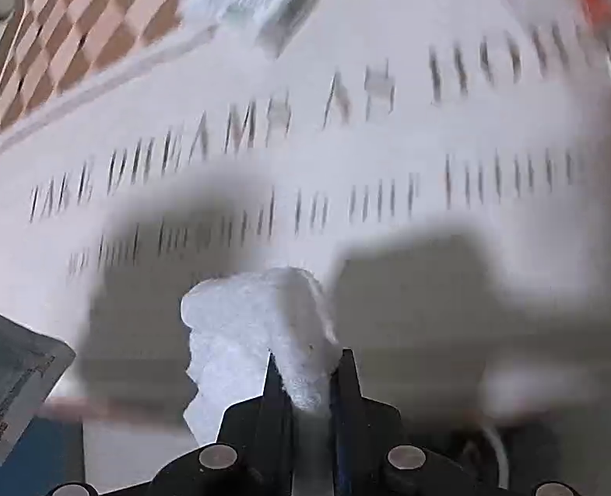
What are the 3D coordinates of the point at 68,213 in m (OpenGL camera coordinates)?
(-0.163, 0.023, -0.302)

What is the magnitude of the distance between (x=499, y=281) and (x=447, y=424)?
2.23 inches

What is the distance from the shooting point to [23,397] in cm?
20.4

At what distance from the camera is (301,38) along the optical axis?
0.795 ft

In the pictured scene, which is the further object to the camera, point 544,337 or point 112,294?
point 112,294

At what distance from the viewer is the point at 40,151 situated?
13.65 inches

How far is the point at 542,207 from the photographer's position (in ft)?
0.545

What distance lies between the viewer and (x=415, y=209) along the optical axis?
0.626ft

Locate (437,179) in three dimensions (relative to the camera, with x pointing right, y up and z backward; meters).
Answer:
(0.053, 0.028, -0.189)

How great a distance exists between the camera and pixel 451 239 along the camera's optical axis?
0.181m

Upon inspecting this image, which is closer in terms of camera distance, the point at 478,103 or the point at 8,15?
the point at 478,103

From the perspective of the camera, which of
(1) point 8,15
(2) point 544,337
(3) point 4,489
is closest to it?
(2) point 544,337

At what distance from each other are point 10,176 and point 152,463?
1034mm

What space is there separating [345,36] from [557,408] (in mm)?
196

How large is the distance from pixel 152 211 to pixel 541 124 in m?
0.203

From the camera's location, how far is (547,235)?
0.536 ft

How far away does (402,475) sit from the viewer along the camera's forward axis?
70mm
